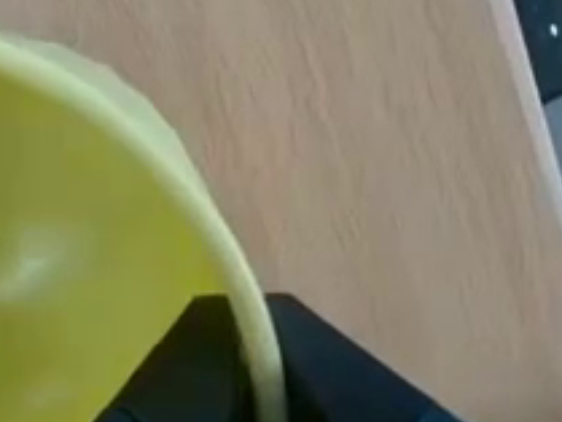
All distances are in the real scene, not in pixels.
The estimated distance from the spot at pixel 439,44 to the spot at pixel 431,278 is 48 mm.
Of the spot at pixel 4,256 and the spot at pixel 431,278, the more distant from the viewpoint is the spot at pixel 431,278.
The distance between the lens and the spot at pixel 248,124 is 181 mm.
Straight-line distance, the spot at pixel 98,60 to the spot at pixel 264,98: 35 mm.
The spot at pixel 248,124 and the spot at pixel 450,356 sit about 65 mm from each other.
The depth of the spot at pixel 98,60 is 175 mm.
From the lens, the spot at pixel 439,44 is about 183 mm away.
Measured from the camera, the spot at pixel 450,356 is 192 mm away.
